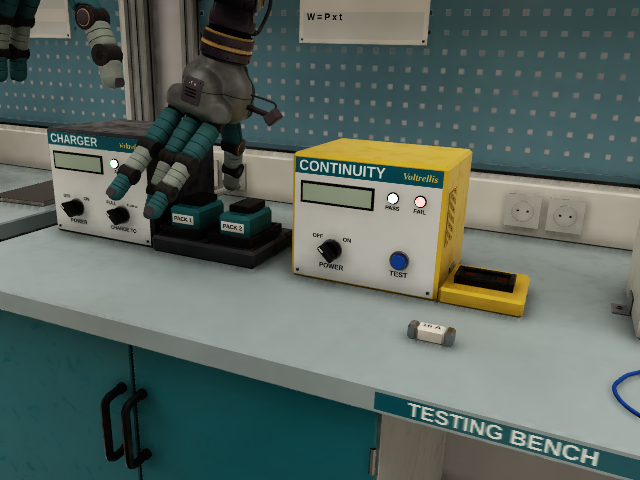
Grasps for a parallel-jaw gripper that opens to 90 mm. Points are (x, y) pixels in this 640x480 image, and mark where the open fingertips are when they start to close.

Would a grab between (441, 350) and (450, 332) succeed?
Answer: Yes

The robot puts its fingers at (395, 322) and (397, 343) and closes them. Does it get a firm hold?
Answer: No

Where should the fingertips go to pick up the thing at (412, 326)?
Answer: [[398, 331], [463, 345]]

